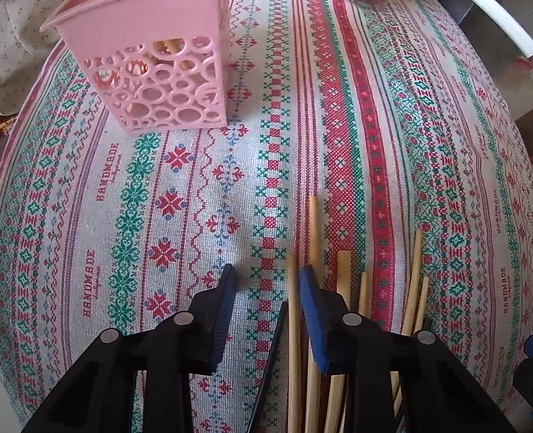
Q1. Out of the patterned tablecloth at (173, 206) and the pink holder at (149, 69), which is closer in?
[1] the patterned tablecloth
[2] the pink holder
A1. 2

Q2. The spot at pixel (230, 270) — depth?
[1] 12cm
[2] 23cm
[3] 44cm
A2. 1

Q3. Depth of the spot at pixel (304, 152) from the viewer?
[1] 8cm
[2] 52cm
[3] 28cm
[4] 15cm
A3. 4

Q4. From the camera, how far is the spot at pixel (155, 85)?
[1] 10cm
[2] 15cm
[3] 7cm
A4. 1

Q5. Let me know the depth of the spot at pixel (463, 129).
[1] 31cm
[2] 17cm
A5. 2

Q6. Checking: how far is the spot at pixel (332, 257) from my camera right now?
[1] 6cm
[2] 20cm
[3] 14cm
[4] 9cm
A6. 3

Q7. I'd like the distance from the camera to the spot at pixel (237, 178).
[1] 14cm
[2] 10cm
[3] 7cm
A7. 1

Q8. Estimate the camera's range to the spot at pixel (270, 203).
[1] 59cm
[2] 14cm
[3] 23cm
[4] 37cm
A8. 2

